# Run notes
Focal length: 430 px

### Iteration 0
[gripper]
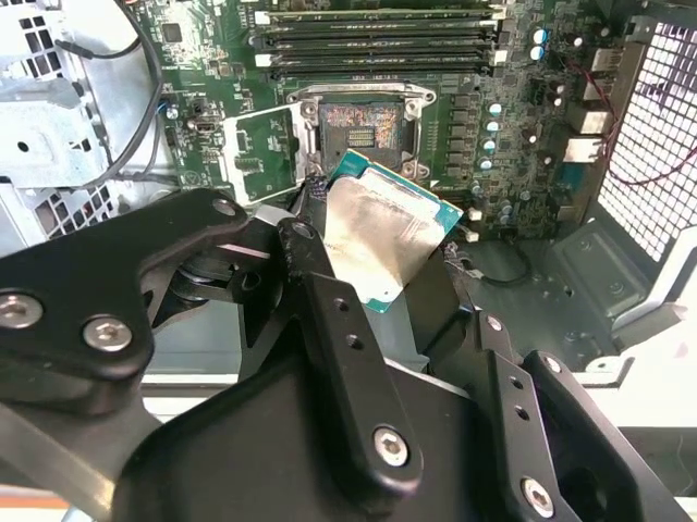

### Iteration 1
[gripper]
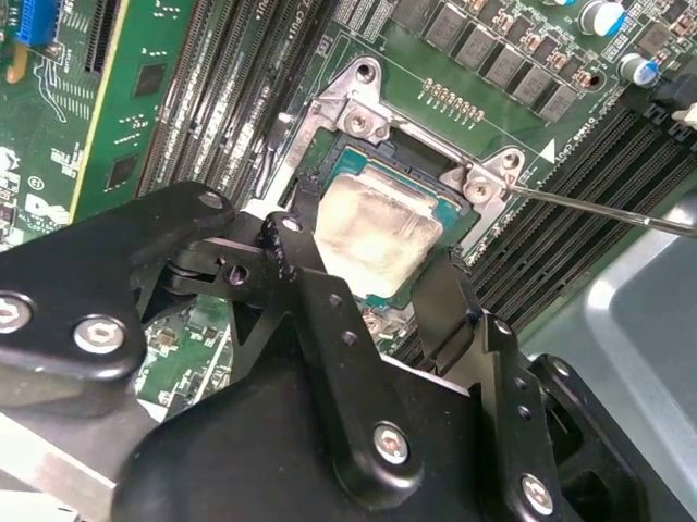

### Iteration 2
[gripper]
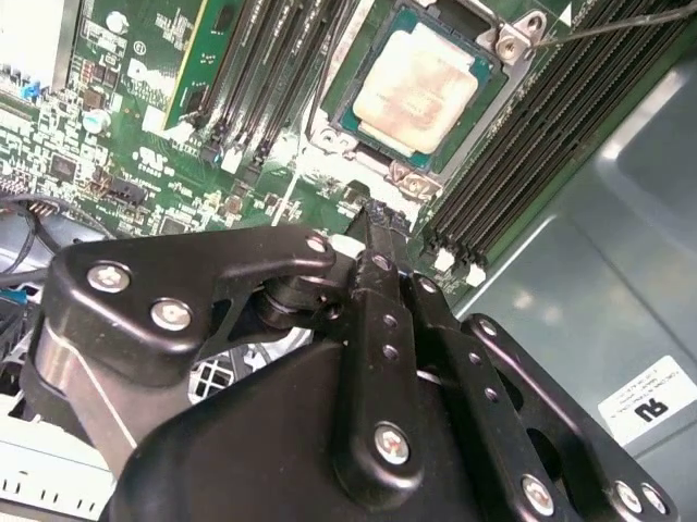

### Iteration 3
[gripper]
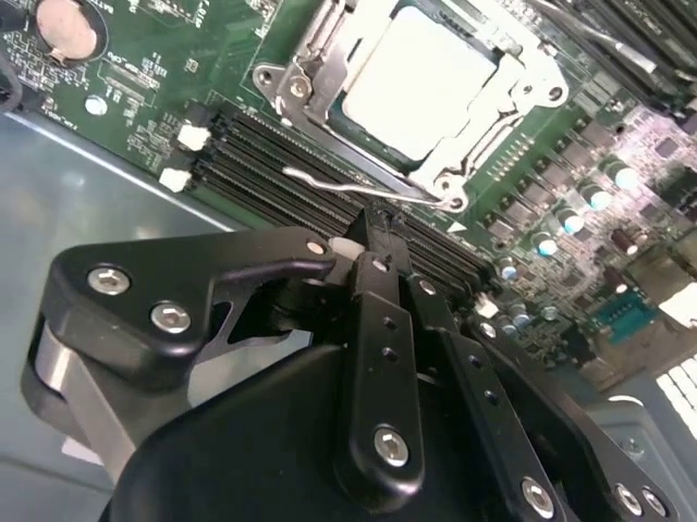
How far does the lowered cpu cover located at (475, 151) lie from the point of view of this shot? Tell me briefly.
Its depth is about 6.7 inches.
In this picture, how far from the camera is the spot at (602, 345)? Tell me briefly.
Estimated at 8.7 inches.
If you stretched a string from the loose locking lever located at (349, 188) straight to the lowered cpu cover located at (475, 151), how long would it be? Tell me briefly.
Somewhere around 2.1 inches.
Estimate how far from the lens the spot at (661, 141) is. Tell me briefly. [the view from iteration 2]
I'd say 7.0 inches.
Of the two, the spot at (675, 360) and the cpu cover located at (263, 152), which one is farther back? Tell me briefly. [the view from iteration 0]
The cpu cover located at (263, 152) is deeper.
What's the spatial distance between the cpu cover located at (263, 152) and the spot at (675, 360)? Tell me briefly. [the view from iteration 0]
Looks like 11.5 inches.
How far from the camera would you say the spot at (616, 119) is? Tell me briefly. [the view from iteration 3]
Roughly 6.5 inches from the viewpoint.
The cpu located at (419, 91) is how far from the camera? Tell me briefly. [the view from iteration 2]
I'd estimate 7.2 inches.
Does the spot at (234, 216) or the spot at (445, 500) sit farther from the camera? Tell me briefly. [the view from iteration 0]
That's the spot at (234, 216).
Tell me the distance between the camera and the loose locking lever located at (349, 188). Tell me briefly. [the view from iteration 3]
Roughly 7.3 inches.
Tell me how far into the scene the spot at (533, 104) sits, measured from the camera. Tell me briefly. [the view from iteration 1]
5.2 inches, roughly.
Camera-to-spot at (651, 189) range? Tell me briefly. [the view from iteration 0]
Roughly 9.5 inches from the viewpoint.
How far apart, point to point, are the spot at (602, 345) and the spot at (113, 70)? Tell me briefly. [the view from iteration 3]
About 10.1 inches apart.
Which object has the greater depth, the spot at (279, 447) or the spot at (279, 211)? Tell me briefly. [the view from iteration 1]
The more distant is the spot at (279, 211).
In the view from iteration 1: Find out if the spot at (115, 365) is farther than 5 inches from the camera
No.
